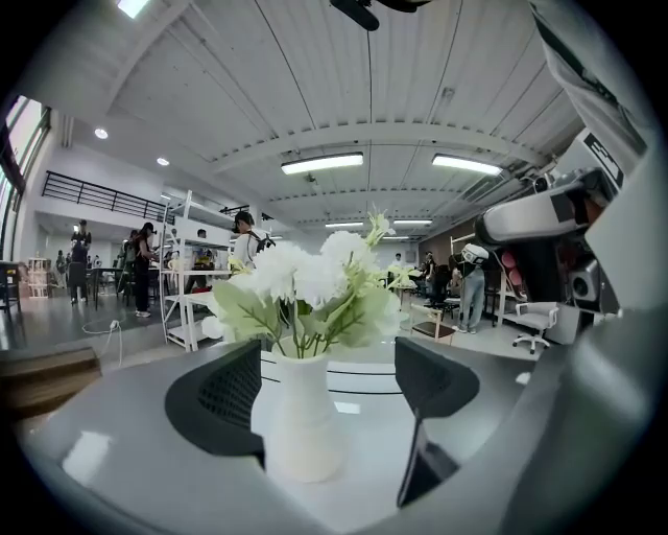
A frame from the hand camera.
The distance from the camera to the flowers at pixel 313,281 is 12cm.
A straight line from the surface at 447,271 to the surface at 245,202 would be 513cm long.
By my estimate, the surface at 397,145 is 200cm from the camera.
In this photo, of the surface at 447,271 and the surface at 324,162, the one closer to the camera is the surface at 324,162.
The Euclidean distance from the flowers at pixel 313,281 to the surface at 324,162 measures 236cm.
Given the surface at 265,282 and the surface at 372,200, the farther one from the lens is the surface at 372,200.
